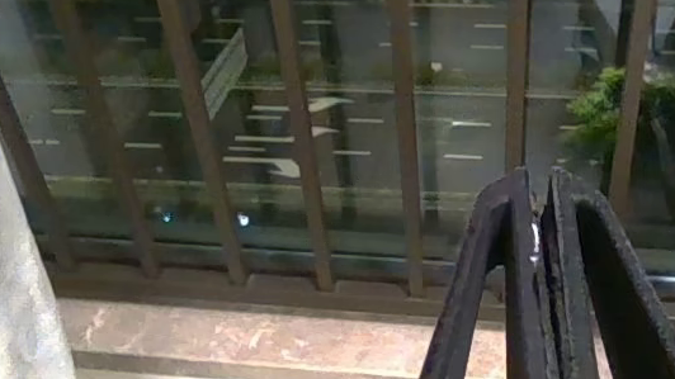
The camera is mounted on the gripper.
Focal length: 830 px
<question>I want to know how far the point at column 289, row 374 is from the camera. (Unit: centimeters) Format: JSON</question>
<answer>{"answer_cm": 117.7}</answer>
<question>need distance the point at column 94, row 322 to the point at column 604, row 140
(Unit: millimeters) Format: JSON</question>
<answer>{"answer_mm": 747}</answer>
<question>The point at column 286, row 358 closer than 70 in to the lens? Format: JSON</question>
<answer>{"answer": true}</answer>
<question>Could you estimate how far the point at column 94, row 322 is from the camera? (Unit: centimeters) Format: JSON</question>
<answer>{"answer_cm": 121.8}</answer>
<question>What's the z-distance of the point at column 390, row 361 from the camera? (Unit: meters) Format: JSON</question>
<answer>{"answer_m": 1.078}</answer>
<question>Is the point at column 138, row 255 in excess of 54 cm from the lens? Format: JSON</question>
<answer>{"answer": true}</answer>
